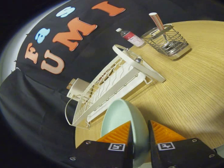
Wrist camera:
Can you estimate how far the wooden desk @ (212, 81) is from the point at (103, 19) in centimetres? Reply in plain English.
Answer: I'd say 79.3 cm.
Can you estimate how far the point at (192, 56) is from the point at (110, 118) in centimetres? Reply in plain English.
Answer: I'd say 25.4 cm.
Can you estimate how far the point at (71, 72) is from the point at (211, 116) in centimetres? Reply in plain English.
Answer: I'd say 98.9 cm.
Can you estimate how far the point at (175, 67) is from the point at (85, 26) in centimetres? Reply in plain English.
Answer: I'd say 75.7 cm.
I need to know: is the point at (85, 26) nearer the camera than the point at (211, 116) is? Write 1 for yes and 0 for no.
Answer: 0
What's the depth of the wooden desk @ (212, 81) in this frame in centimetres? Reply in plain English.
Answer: It's roughly 8.5 cm from the lens.
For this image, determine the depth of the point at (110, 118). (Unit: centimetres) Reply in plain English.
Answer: The camera is 24.1 cm from the point at (110, 118).
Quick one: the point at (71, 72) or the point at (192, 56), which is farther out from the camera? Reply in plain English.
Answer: The point at (71, 72) is farther.
